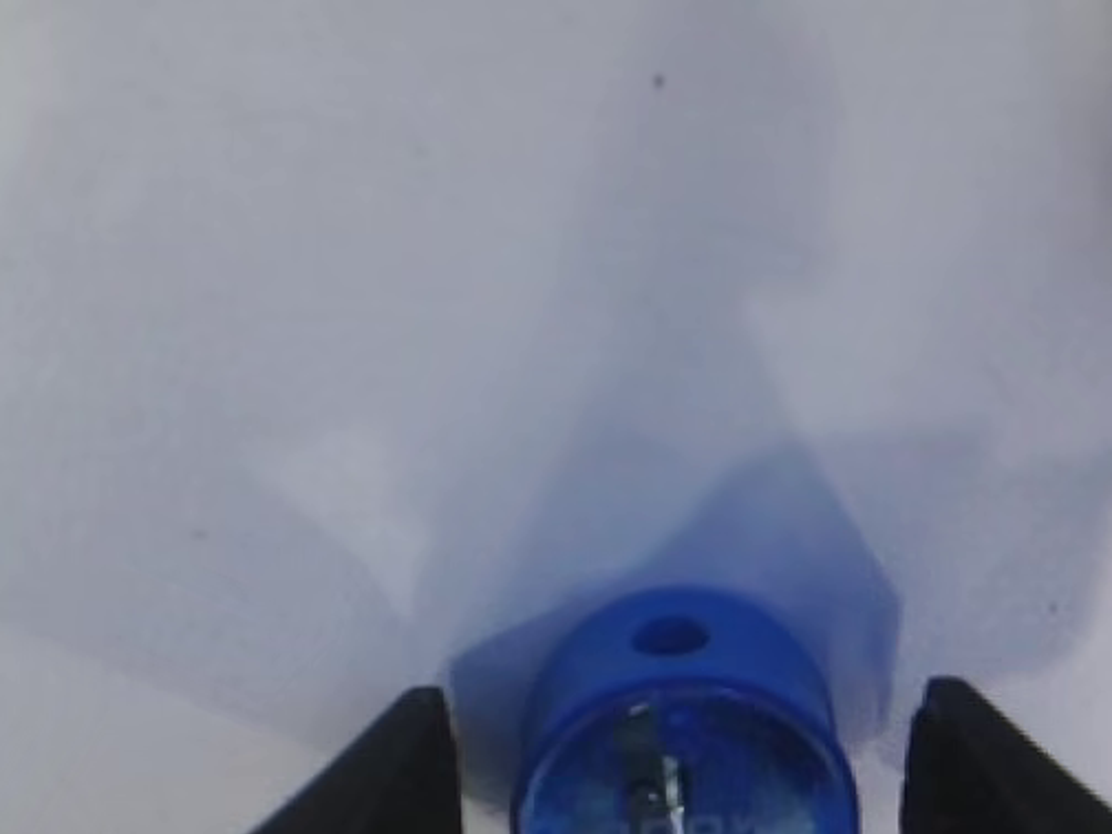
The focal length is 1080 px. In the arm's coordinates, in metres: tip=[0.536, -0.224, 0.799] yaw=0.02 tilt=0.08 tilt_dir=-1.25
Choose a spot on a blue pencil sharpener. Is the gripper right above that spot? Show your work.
Blue pencil sharpener: at (685, 784)
Where the gripper would land: (677, 714)
Offset right in the image ≈ 0.000 m
Offset up in the image ≈ 0.003 m
Image right, in the arm's axes = (cos(yaw), sin(yaw)) = (cos(0.02), sin(0.02)) = (1.000, 0.020)
Image up, in the arm's axes = (-sin(yaw), cos(yaw)) = (-0.020, 1.000)
Move = offset right · image right + offset up · image up = 0.000 · (1.000, 0.020) + 0.003 · (-0.020, 1.000) = (0.000, 0.003) m
New position = tip + move = (0.536, -0.224) + (0.000, 0.003) = (0.536, -0.221) m
Length of the move = √(0.000² + 0.003²) = 0.003 m
Lined up (within 0.02 m)? 0.003 < 0.02, so yes
